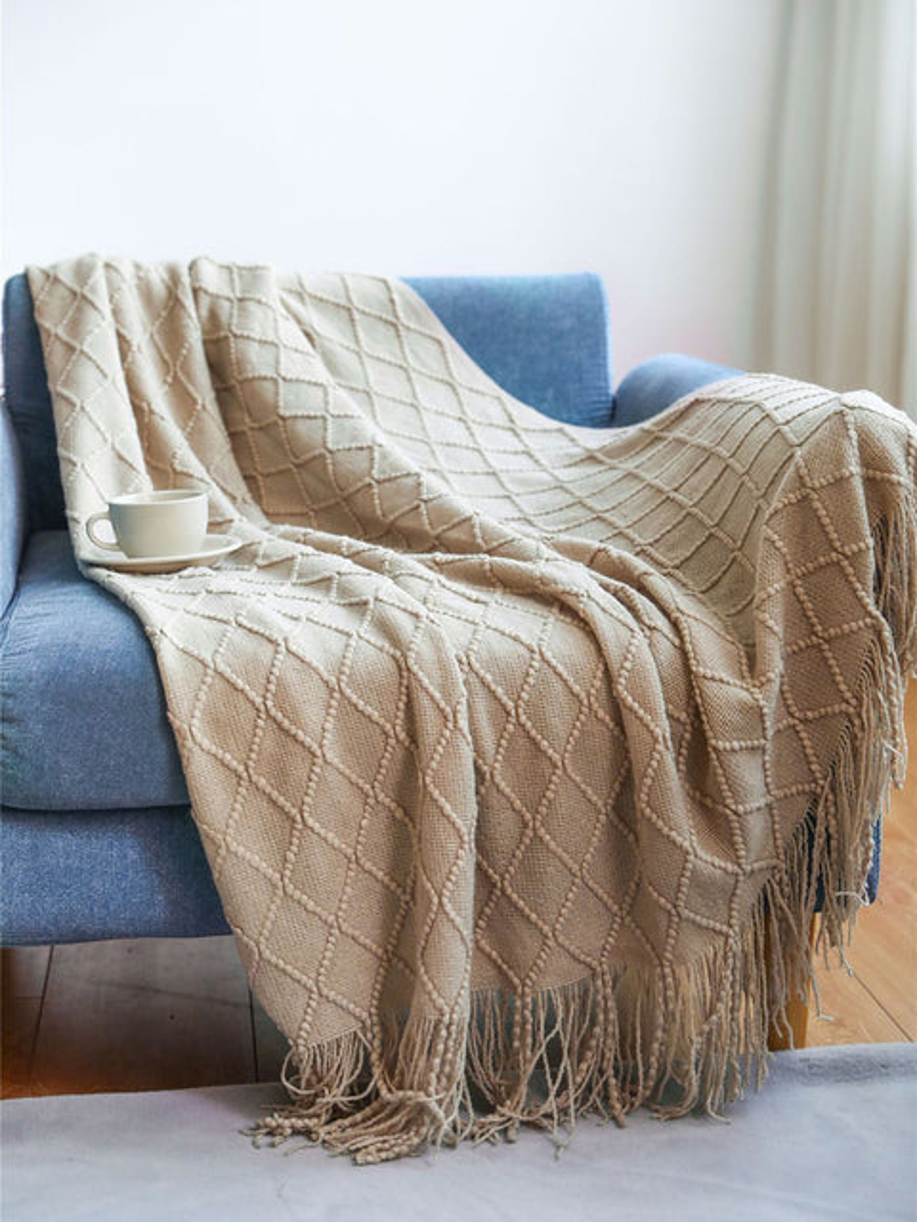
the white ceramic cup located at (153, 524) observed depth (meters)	2.06
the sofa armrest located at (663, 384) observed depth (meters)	2.47
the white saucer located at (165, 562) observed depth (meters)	2.05
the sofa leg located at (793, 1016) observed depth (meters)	1.96
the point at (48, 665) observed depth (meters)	1.83
